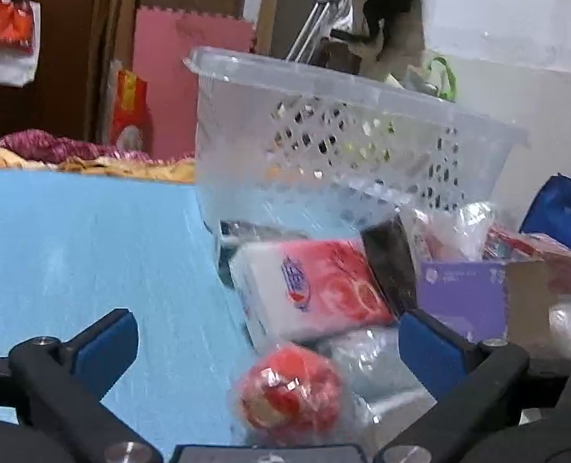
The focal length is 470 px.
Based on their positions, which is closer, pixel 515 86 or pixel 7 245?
pixel 7 245

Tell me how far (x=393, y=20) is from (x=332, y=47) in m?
0.40

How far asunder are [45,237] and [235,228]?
0.421 feet

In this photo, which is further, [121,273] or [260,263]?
[121,273]

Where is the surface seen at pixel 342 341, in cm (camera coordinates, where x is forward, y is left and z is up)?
(21.3, -2.7, -5.1)

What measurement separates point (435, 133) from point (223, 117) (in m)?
0.16

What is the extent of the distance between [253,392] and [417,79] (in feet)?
4.10

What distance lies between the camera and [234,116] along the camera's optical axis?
307 mm

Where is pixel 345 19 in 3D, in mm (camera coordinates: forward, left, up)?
(1493, -210, 719)

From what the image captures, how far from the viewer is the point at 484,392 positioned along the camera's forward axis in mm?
80

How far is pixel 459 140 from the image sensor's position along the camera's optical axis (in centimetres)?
34.5

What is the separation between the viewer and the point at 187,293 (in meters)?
0.27

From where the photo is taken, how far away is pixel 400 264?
243 millimetres

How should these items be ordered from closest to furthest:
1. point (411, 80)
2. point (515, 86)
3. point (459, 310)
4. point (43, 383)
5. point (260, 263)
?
1. point (43, 383)
2. point (459, 310)
3. point (260, 263)
4. point (515, 86)
5. point (411, 80)

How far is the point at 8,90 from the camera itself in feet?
6.68

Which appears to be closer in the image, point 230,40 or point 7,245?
point 7,245

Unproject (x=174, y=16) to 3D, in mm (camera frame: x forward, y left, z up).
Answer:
(2539, 652, 1272)

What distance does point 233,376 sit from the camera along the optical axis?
0.683 ft

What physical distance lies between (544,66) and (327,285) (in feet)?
3.08

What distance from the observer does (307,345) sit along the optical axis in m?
0.22

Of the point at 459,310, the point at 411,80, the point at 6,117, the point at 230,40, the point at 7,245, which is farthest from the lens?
the point at 230,40

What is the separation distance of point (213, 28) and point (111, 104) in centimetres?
78.2

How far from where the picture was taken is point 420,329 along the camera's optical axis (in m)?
0.13
